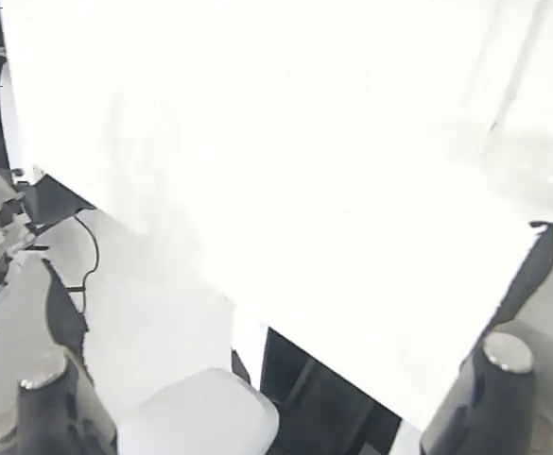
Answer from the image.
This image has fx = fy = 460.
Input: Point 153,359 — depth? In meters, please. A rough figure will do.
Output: ~2.27 m
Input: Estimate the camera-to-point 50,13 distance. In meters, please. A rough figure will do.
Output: ~0.49 m
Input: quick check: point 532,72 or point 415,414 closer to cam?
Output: Point 532,72
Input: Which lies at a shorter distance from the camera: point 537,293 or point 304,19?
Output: Point 537,293
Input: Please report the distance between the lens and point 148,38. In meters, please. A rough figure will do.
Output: ~0.38 m
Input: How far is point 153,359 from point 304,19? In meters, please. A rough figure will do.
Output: ~2.27 m
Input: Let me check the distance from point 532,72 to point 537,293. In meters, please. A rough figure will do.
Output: ~0.15 m
